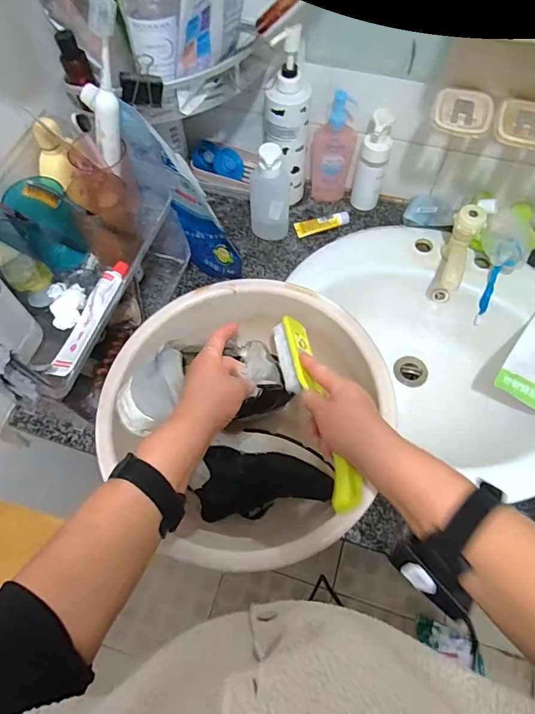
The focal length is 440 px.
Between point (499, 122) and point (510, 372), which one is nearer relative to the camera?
point (499, 122)

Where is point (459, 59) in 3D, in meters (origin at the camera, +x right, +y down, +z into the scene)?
(0.247, -0.382, 0.564)

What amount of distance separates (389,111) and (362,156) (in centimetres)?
7.3

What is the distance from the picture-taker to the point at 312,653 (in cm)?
21.5

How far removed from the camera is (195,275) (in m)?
0.732

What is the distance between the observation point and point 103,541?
0.314 m

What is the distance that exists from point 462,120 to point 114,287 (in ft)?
1.560

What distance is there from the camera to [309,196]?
815mm

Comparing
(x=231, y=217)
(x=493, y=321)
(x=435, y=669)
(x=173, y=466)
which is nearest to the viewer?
(x=435, y=669)

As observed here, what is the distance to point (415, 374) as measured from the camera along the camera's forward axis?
78.9 centimetres

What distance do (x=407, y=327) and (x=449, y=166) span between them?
0.889ft

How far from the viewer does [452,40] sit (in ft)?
1.813

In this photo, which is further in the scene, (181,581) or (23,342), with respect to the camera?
(181,581)

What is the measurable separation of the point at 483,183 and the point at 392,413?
0.473 m

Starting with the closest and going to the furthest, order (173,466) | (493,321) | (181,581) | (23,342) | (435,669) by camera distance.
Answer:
(435,669)
(173,466)
(23,342)
(181,581)
(493,321)

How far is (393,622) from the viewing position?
1165mm

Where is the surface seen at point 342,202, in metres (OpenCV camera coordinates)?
(0.136, -0.282, 0.803)

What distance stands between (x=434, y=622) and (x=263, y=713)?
4.005ft

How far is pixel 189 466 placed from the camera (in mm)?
390

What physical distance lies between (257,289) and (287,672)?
42.9cm

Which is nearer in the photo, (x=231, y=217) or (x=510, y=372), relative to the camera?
(x=510, y=372)

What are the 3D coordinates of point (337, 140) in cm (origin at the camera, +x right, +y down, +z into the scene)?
(11.3, -35.0, 70.9)

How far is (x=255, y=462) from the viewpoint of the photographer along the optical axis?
502mm
